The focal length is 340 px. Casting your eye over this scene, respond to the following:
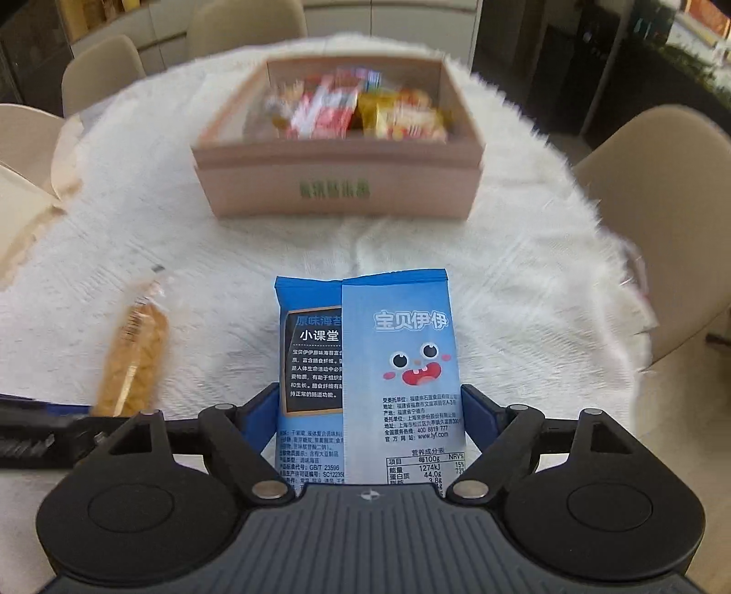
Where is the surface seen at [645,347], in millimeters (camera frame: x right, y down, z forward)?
(210, 28, 195)

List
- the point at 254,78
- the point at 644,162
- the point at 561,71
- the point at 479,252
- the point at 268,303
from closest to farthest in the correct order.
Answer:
the point at 268,303, the point at 479,252, the point at 254,78, the point at 644,162, the point at 561,71

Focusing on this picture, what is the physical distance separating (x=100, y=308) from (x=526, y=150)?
17.06 inches

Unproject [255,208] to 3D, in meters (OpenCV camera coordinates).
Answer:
(-0.089, -0.079, 0.245)

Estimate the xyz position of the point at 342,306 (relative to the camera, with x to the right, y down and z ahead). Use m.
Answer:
(-0.012, -0.001, 0.142)

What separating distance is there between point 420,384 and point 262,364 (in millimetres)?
105

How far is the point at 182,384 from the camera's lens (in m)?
0.183

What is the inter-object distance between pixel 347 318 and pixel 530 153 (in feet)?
0.985

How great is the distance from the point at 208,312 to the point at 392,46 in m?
0.573

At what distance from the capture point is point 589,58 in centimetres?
130.7

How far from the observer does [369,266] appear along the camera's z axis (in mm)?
227

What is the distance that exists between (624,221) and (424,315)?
0.579 metres

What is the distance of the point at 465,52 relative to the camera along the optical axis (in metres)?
1.095

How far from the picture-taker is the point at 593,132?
5.719 ft

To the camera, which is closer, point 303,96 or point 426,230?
point 426,230

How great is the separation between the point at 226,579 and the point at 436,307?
0.414ft

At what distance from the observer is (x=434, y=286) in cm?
14.8

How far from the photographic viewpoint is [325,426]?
121mm

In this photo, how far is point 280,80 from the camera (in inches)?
12.15

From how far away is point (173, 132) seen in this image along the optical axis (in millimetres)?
333

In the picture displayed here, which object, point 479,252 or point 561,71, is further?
point 561,71

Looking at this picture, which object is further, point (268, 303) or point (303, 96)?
point (303, 96)

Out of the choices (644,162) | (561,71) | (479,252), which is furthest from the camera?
(561,71)
